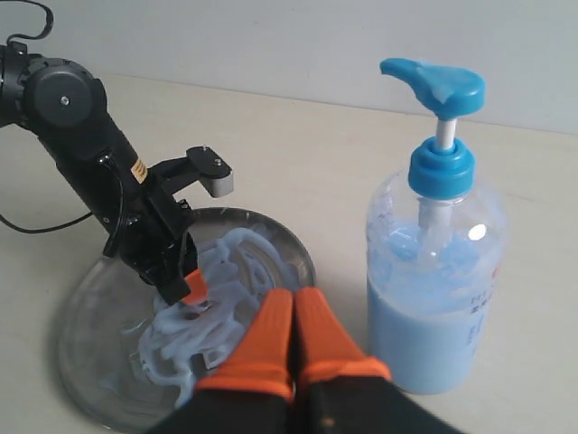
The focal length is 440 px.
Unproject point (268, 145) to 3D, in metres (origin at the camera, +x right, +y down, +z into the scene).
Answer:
(-0.028, -0.079, 0.646)

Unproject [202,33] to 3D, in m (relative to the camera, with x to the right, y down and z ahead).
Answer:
(-0.137, -0.267, 0.722)

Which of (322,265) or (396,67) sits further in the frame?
(322,265)

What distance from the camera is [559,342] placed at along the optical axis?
0.381 meters

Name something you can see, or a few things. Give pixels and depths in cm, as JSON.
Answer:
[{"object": "blue bottle", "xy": [433, 299], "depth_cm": 27.7}]

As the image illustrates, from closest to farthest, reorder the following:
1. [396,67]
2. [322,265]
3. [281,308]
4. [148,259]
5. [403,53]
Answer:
1. [281,308]
2. [396,67]
3. [148,259]
4. [322,265]
5. [403,53]

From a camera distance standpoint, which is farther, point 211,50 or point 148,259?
point 211,50

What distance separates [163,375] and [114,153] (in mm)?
199

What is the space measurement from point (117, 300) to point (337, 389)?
1.426 feet

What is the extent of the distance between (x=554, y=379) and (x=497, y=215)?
188mm

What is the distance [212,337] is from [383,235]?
0.216 metres

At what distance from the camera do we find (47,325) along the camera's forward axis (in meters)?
0.461

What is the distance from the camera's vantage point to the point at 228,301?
17.52 inches

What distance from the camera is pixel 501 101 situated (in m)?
0.586

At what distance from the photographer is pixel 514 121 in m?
0.596

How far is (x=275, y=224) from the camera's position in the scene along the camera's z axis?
50.2 cm

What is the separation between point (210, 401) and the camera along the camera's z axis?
69mm

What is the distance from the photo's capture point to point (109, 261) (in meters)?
0.491
